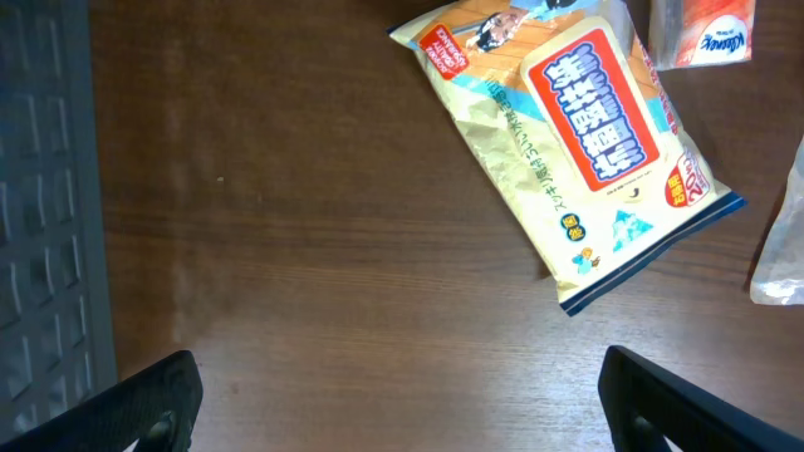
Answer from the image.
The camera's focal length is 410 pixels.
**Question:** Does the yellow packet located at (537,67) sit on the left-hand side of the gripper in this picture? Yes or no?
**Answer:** No.

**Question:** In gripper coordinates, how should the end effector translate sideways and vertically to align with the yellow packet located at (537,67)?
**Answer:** 7.7cm right / 5.2cm up.

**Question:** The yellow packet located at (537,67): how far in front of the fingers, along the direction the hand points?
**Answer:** About 17.9cm.

